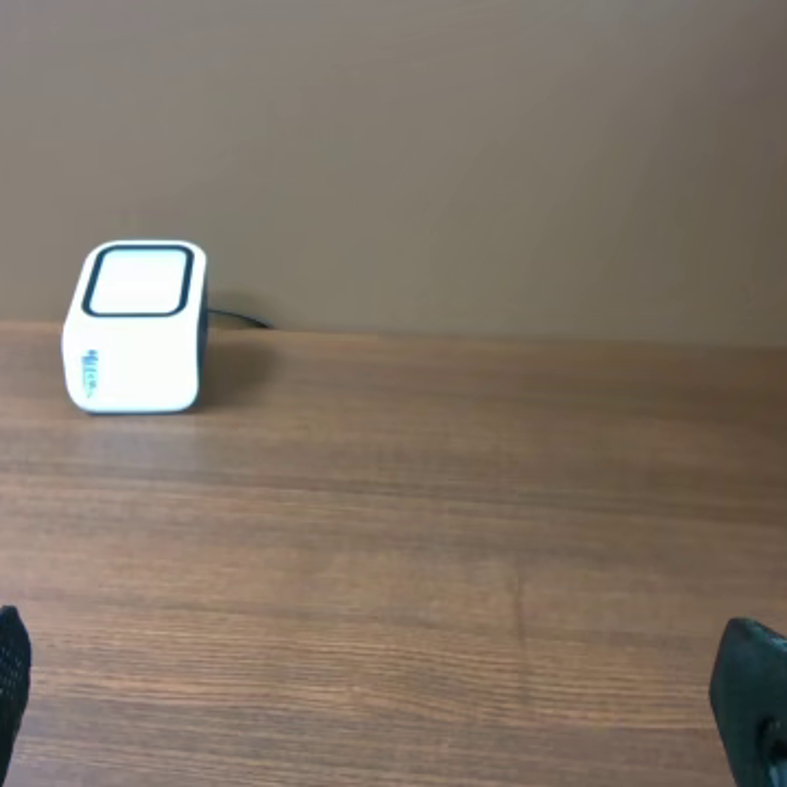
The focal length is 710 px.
[INFO] the white scanner @ (138, 315) left or right of hand: left
[INFO] remaining fingertip advance to the white scanner @ (138, 315): 39.0 centimeters
